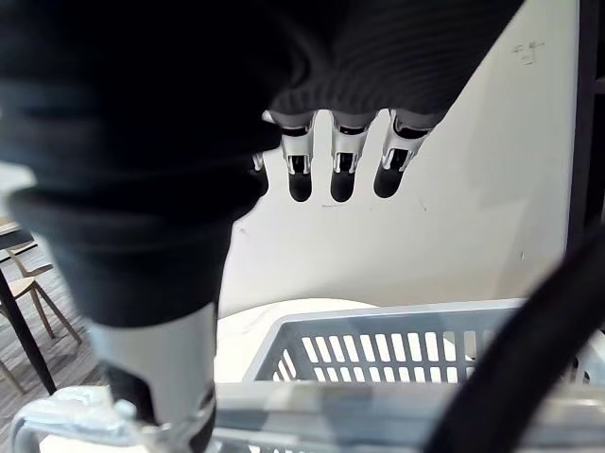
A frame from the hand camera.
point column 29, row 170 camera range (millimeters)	48
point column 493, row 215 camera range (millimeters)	506
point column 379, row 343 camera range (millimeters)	297
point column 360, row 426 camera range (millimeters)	110
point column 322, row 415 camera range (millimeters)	117
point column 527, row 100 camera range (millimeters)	435
